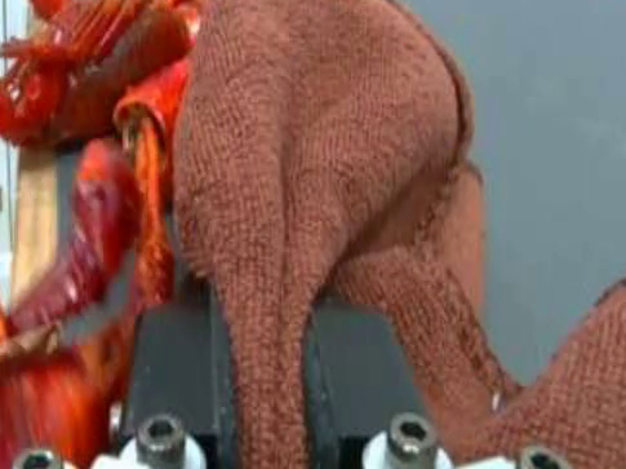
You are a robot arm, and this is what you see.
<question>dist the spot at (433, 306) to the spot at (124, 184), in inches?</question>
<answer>2.8</answer>
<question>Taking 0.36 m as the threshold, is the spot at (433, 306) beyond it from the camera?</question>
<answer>no</answer>
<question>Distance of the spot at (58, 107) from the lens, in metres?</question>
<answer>0.181</answer>
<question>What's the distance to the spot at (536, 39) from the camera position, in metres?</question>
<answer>0.374</answer>
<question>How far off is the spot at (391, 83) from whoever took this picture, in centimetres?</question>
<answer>15.4</answer>
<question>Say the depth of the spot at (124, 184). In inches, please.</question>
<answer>5.4</answer>
